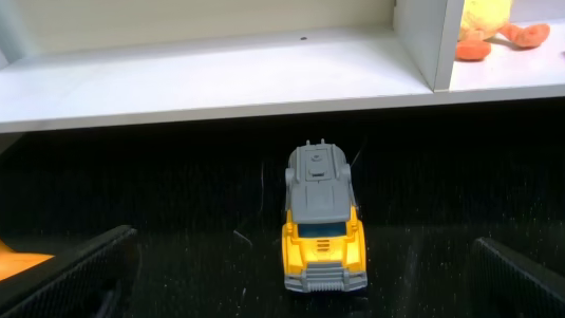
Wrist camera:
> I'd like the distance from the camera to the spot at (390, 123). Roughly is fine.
16 in
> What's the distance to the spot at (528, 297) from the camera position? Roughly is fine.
3 in
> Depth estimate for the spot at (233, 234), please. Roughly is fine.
12 in
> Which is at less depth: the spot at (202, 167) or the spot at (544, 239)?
the spot at (544, 239)
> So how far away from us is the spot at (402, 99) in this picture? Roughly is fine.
11 in
